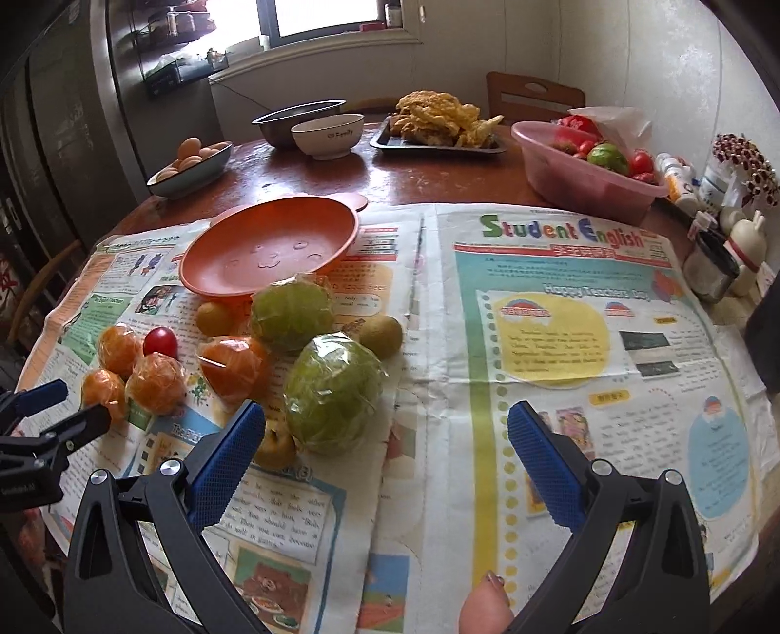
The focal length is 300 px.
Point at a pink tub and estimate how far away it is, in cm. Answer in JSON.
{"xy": [567, 181], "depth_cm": 23.8}
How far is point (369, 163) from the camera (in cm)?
38.1
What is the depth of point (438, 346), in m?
0.172
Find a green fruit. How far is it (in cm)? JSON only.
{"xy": [334, 382], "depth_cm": 11.8}
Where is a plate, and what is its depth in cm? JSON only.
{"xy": [272, 241], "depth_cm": 25.5}
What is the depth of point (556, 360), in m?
0.159
